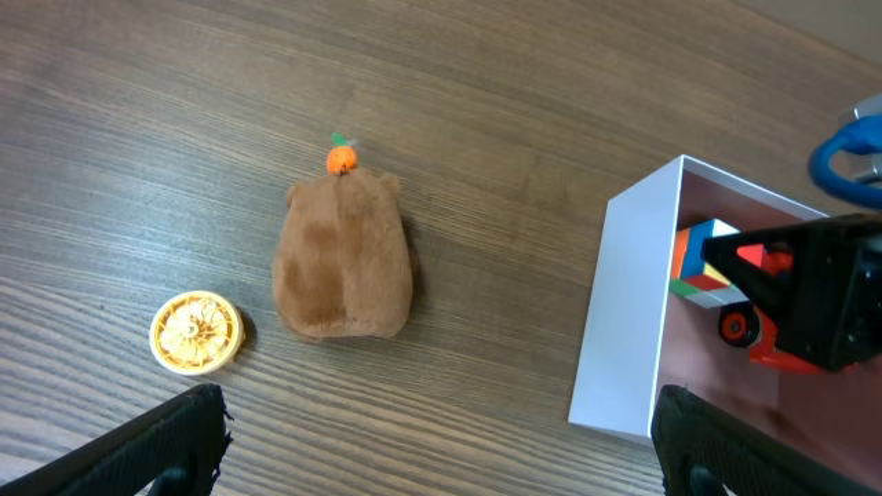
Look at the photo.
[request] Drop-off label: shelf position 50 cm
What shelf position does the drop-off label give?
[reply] 50 cm
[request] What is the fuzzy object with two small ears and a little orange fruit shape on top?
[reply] It is a plush animal toy.
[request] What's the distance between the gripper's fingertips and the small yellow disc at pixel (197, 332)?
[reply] 230 mm
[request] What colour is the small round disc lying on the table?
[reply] Pale yellow
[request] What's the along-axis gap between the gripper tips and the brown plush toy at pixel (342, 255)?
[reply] 151 mm
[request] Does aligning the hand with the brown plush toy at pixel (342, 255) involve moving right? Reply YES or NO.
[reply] NO
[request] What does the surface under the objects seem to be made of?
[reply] It seems to be made of wood, or something with a wood-grain finish.
